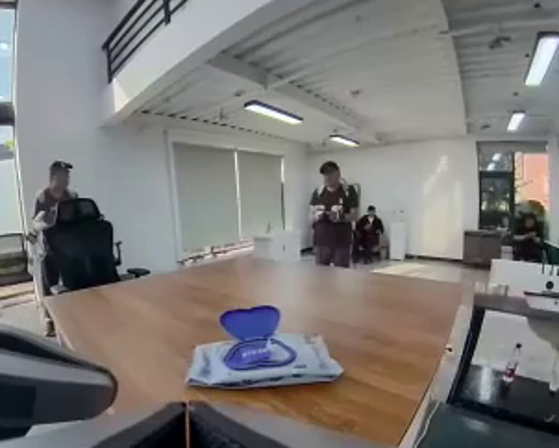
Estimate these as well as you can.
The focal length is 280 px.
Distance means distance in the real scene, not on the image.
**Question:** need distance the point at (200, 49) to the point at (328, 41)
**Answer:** around 51.5 inches

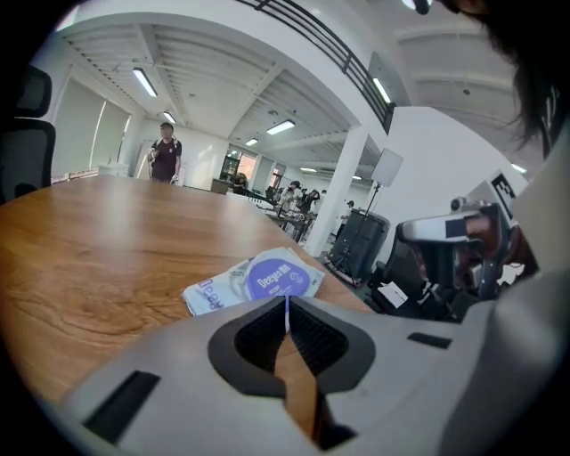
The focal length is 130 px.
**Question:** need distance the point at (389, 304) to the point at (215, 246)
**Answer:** around 49.9 inches

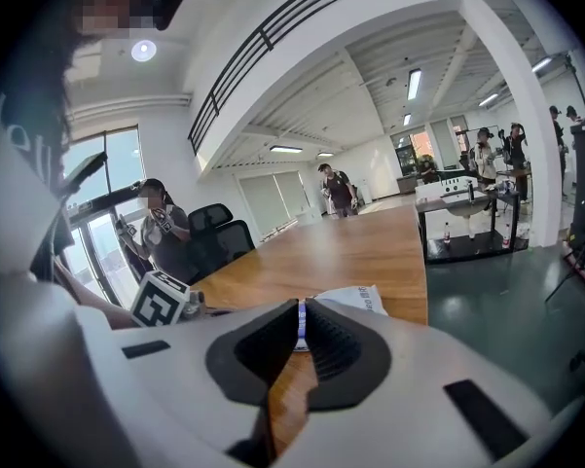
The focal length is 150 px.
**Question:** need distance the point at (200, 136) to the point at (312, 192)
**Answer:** around 200.0 inches

